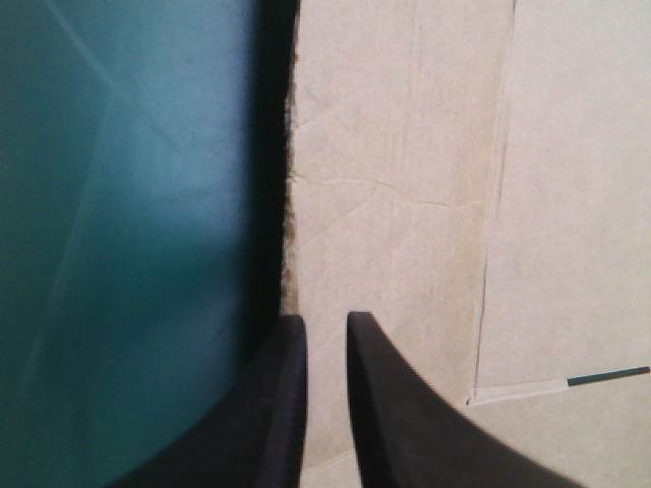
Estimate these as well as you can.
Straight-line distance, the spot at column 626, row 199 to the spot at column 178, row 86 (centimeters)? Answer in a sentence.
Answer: I get 21.6 cm.
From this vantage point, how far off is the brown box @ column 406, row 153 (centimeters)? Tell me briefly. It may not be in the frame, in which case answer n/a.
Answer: Close to 18.5 cm.
